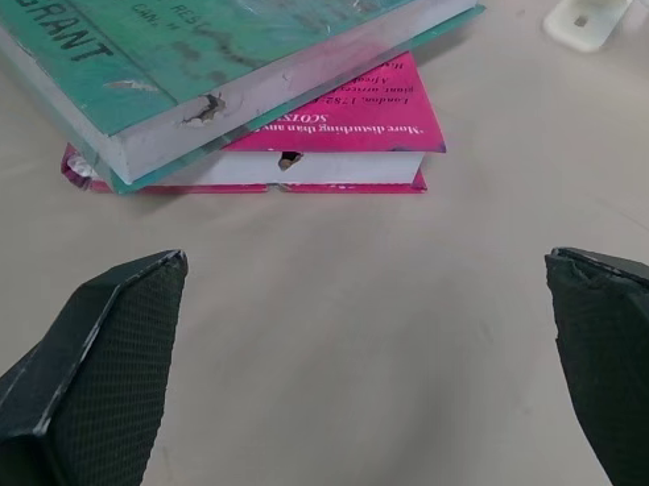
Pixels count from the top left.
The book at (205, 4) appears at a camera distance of twenty-two centimetres.
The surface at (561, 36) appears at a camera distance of thirty-five centimetres.
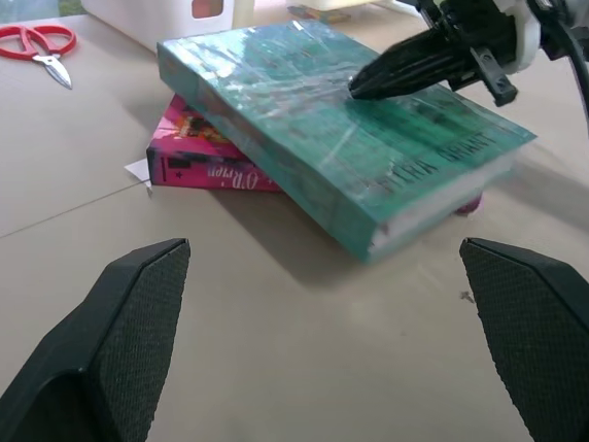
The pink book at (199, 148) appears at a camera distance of twenty-six centimetres.
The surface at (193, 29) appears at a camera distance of forty-one centimetres.
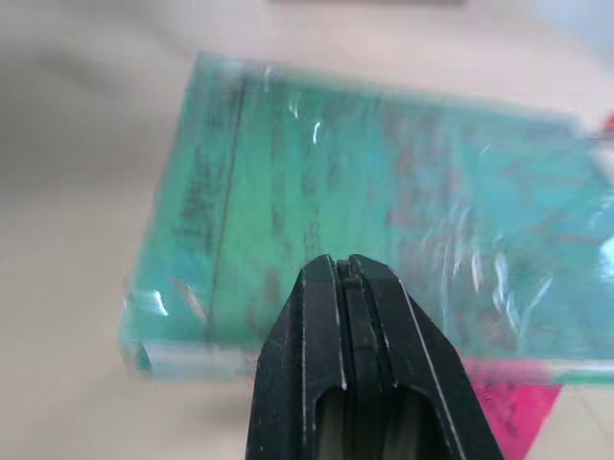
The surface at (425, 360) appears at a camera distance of six centimetres.
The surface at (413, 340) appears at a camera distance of six centimetres.
